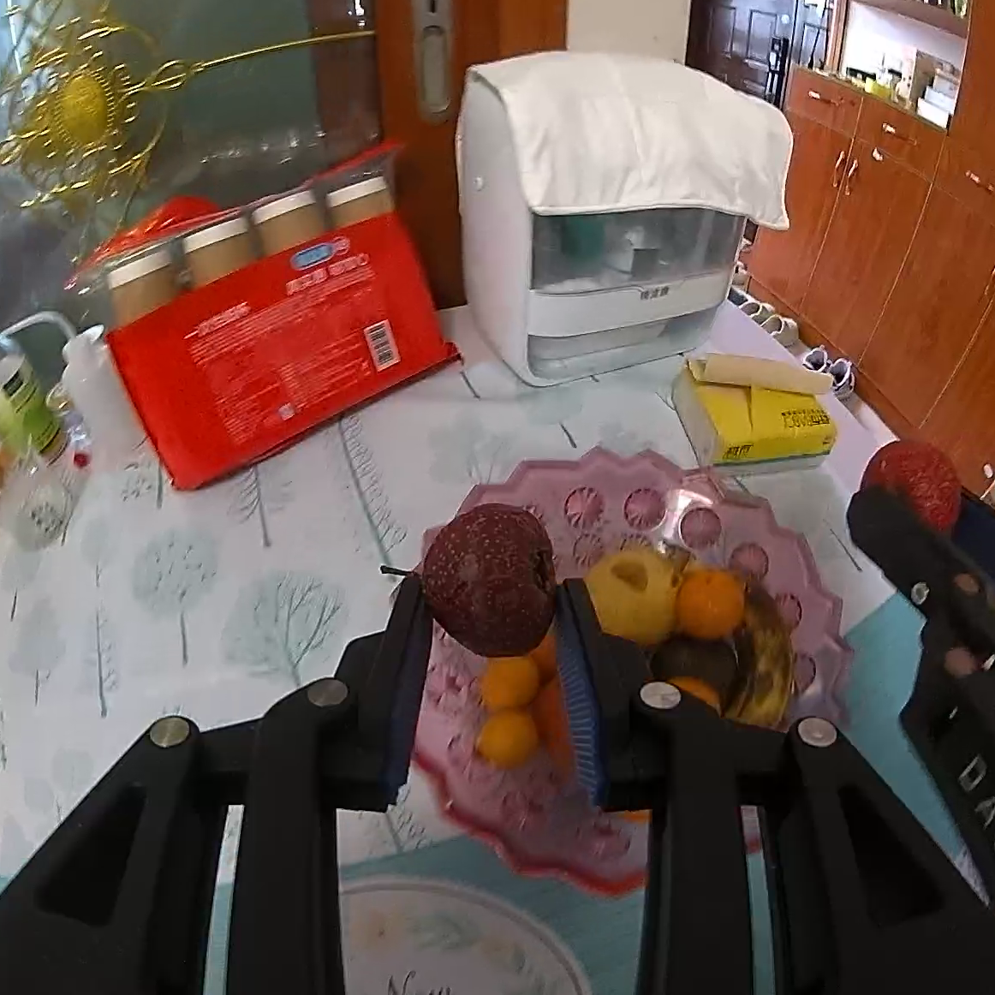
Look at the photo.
### If the yellow fruit @ (509,737) and the dark red speckled fruit @ (489,563) swapped places, would the yellow fruit @ (509,737) end up farther from the camera than it is now?
[A] no
[B] yes
[A]

### To bring the camera into contact with one of the yellow fruit @ (509,737) or the dark red speckled fruit @ (489,563), which needs more travel?
[A] the yellow fruit
[B] the dark red speckled fruit
[A]

### If the photo were a map with north at the top, would the dark red speckled fruit @ (489,563) be north of the yellow fruit @ (509,737)?
[A] no
[B] yes
[B]

